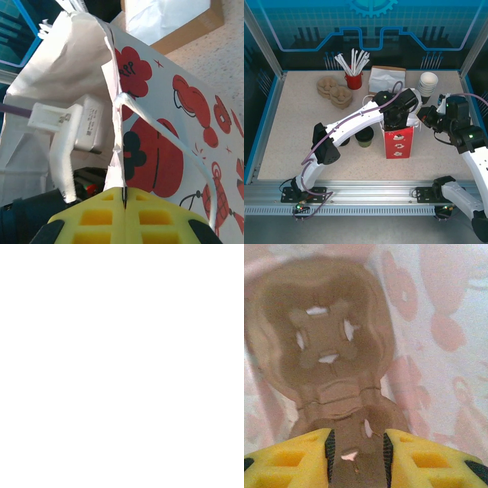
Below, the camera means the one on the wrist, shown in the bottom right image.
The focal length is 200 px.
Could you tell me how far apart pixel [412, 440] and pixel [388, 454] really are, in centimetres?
1.2 centimetres

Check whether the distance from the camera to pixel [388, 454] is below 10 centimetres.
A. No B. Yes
B

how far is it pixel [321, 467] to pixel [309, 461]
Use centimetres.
0.7 centimetres

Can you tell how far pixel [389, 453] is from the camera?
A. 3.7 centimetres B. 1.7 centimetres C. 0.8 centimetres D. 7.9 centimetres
D

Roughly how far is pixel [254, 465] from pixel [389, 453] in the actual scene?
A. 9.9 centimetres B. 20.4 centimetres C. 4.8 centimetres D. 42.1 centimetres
C

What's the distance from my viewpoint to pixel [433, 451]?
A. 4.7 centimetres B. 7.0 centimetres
B

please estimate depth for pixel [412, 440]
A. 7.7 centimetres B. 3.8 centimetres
A

